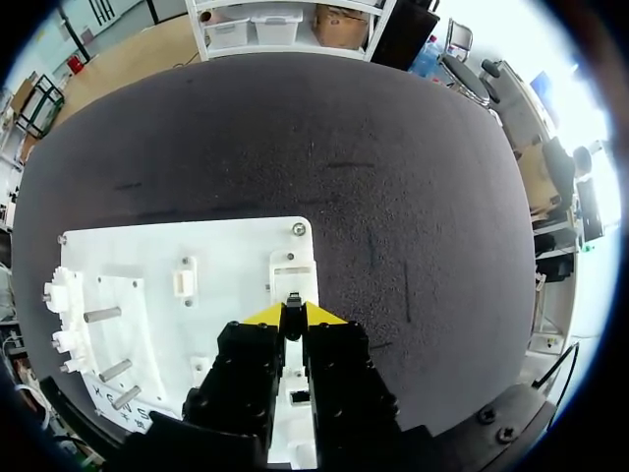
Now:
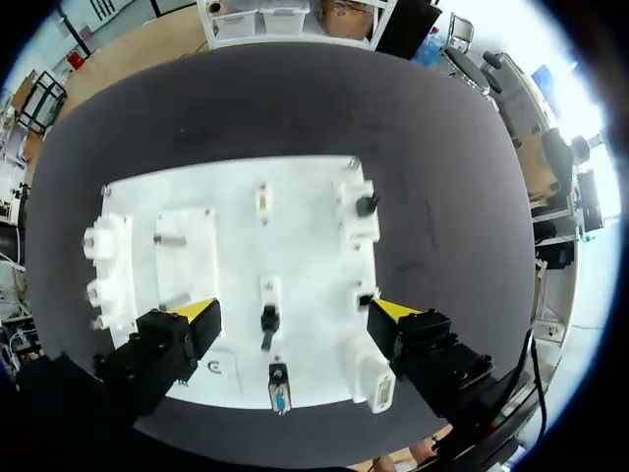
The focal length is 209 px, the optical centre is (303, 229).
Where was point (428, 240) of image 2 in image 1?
[403, 315]
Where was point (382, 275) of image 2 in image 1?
hidden
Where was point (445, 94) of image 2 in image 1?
[441, 113]
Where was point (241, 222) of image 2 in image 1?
[168, 298]
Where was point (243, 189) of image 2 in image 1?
[168, 259]
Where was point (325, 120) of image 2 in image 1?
[273, 162]
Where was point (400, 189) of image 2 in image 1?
[369, 253]
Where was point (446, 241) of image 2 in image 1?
[429, 311]
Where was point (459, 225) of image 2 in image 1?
[448, 288]
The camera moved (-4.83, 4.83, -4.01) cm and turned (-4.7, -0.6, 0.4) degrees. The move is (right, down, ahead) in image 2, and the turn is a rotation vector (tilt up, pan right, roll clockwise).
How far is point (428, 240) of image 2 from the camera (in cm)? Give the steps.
Match in image 1: (403, 315)
Lens distortion: too large to triangulate
Depth by eye ~ 19.7 cm
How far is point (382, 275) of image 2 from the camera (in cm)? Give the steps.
Match in image 1: hidden, so can't triangulate
Depth by eye ~ 18.8 cm
